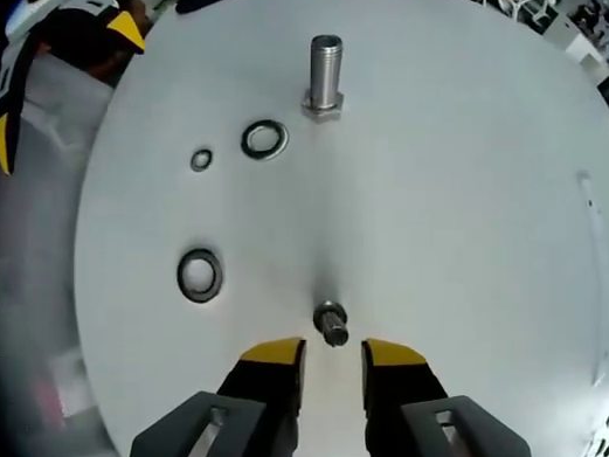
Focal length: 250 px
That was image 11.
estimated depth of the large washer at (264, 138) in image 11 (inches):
6.8
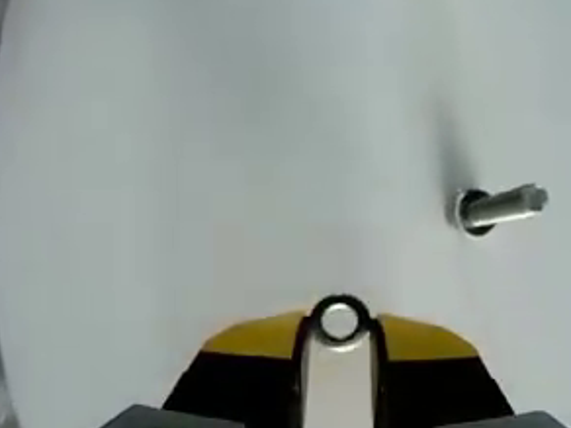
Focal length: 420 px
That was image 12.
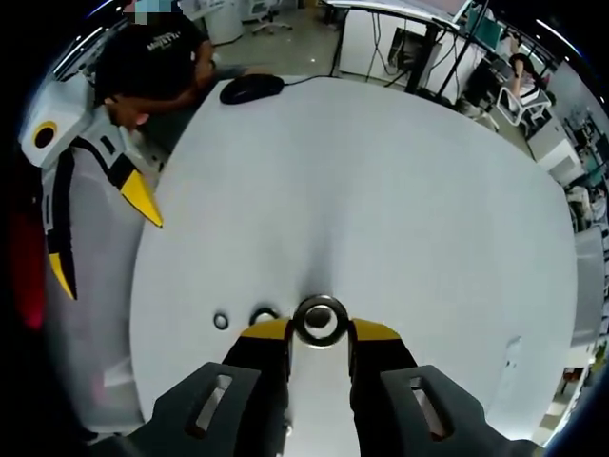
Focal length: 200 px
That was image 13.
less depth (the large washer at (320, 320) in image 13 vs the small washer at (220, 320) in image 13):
large washer
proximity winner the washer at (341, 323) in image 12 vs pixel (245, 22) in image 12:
washer at (341, 323) in image 12
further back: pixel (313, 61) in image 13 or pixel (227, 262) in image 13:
pixel (313, 61) in image 13
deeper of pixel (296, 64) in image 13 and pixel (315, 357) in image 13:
pixel (296, 64) in image 13
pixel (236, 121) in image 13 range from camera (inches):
10.2
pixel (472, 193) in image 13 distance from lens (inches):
8.9
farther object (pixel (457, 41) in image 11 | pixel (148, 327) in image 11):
pixel (457, 41) in image 11
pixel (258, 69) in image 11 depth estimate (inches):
7.6
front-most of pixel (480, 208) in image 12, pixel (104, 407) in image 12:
pixel (480, 208) in image 12
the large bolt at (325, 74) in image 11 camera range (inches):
5.2
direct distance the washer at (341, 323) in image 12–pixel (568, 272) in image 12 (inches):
4.4
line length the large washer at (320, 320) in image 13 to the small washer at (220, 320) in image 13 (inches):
4.7
